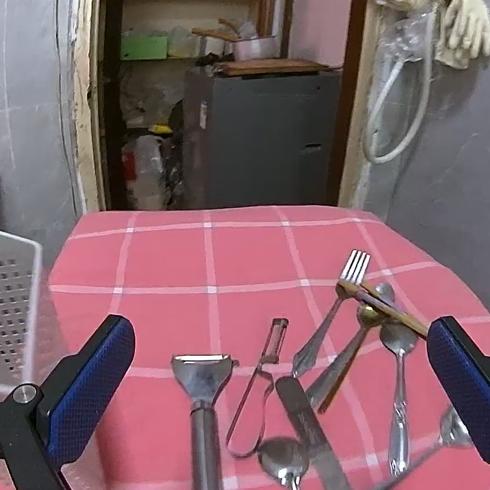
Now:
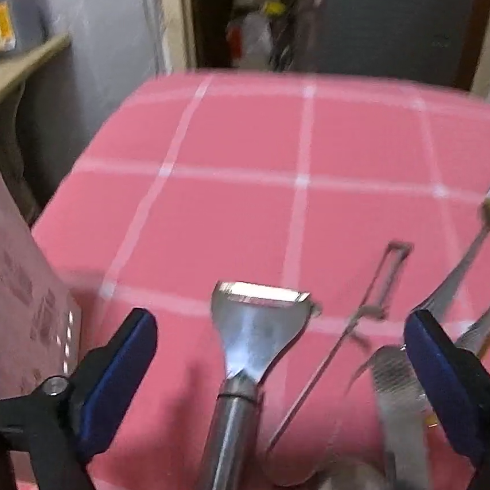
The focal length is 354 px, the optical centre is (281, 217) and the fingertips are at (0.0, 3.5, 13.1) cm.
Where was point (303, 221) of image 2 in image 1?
[217, 314]
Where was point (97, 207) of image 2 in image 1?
[74, 319]
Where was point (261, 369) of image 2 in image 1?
[212, 397]
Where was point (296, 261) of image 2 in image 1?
[217, 338]
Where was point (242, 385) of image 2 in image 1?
[203, 404]
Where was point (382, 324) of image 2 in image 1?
[278, 365]
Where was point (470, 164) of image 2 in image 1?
[325, 260]
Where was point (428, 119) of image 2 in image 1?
[293, 233]
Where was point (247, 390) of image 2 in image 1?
[207, 406]
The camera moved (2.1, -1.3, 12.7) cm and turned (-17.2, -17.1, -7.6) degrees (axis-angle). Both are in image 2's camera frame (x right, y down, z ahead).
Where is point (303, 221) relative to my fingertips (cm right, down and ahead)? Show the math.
Match in image 1: (217, 314)
Lens distortion: too large to triangulate
Depth by eye ~ 22.1 cm
Right of the camera = (x - centre x) * depth / focal length = (303 - 281) * 22.1 / 354 = 1.4 cm
Down from the camera = (y - centre y) * depth / focal length = (221 - 217) * 22.1 / 354 = 0.2 cm
Offset = (right, down, depth) - fingertips = (1.4, 0.2, 22.1) - (0.0, 3.5, 13.1) = (1.4, -3.3, 9.0) cm
Between the fingers? no
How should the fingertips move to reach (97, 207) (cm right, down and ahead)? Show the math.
Match in image 1: (74, 319)
Lens distortion: too large to triangulate
Depth by eye ~ 22.8 cm
Right of the camera ~ -13.1 cm
Down from the camera ~ -0.7 cm
Offset = (right, down, depth) - fingertips = (-13.1, -0.7, 22.8) - (0.0, 3.5, 13.1) = (-13.1, -4.2, 9.7) cm
Between the fingers? no
